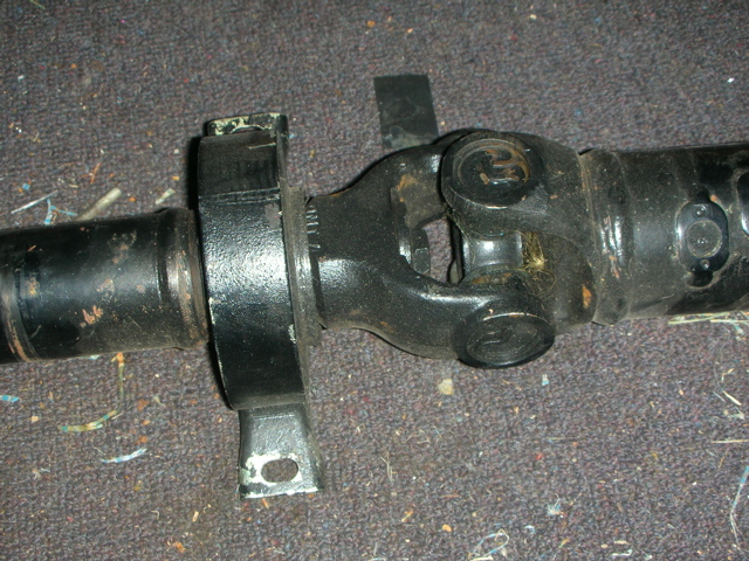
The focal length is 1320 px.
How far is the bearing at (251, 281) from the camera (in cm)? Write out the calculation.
Opposite edges: (237, 117), (274, 496)
Actual size ≈ 14.5 cm
Apparent size = √((274 − 237)² + (496 − 117)²) = 381 px
Depth = focal length × actual size / apparent size = 1320 × 14.5 / 381 = 50.2 cm
